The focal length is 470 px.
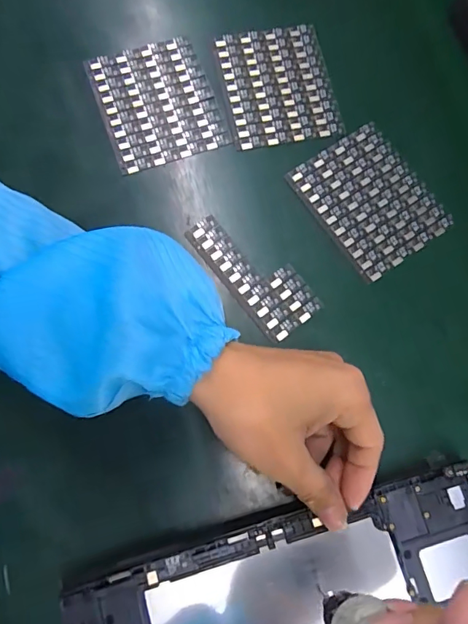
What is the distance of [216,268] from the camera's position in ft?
1.053

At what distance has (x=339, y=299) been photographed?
321 millimetres

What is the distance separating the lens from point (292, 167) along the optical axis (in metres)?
0.343

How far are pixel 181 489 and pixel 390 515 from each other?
12.7cm

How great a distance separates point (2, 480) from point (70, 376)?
11.5 cm

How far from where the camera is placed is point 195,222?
0.327 metres

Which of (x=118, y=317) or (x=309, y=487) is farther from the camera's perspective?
(x=309, y=487)

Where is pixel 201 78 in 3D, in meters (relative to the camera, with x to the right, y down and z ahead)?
(-0.025, -0.177, 0.354)

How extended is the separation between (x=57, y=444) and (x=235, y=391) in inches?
5.69

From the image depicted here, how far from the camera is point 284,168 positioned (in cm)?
34.1

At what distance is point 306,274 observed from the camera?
32.4 cm

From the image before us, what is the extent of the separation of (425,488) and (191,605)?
0.180 meters

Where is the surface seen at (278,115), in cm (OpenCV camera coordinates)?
(3.3, -14.7, 35.1)

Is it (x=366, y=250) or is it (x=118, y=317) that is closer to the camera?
(x=118, y=317)

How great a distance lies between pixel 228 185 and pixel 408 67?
0.463 meters

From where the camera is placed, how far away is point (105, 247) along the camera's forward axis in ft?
0.772

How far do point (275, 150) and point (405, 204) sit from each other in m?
0.103

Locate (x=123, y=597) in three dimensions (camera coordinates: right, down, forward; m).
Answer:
(-0.059, 0.152, 0.249)

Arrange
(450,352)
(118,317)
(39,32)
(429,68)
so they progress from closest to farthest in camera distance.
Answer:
(118,317) < (450,352) < (39,32) < (429,68)

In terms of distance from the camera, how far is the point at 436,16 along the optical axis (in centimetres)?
58.0

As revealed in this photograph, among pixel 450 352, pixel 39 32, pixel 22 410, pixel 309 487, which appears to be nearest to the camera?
pixel 309 487

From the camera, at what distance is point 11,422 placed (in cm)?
29.6

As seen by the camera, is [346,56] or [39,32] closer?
[39,32]
